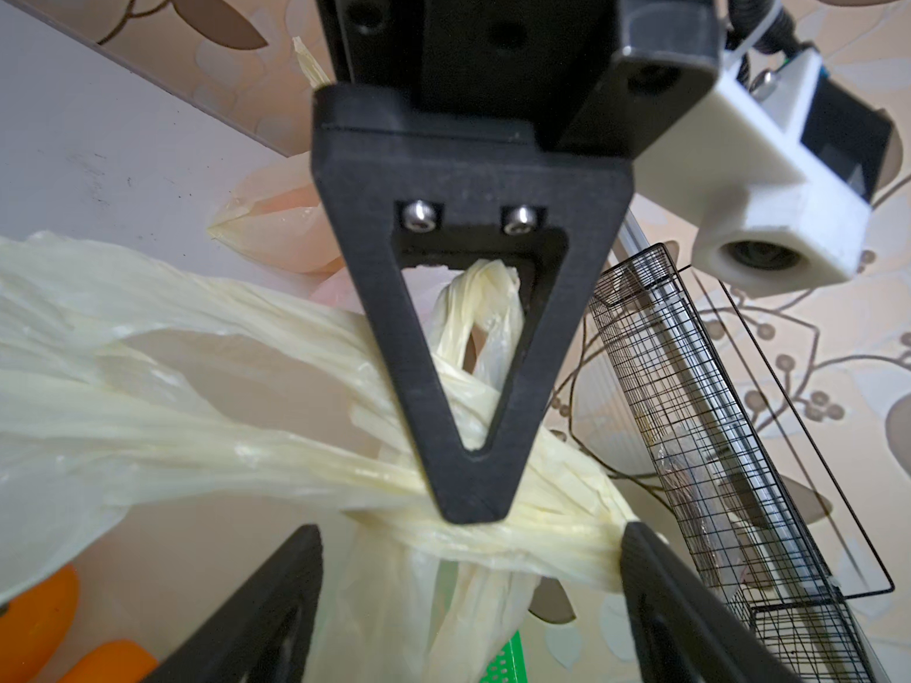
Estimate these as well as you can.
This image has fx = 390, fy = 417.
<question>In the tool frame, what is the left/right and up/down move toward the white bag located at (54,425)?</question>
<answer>Left 91 millimetres, up 31 millimetres.</answer>
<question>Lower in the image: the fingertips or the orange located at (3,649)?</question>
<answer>The orange located at (3,649).</answer>
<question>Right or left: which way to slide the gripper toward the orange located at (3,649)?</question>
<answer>Left.</answer>
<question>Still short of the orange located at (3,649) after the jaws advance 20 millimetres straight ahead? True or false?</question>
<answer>True.</answer>
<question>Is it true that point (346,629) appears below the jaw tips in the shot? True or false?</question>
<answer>True.</answer>
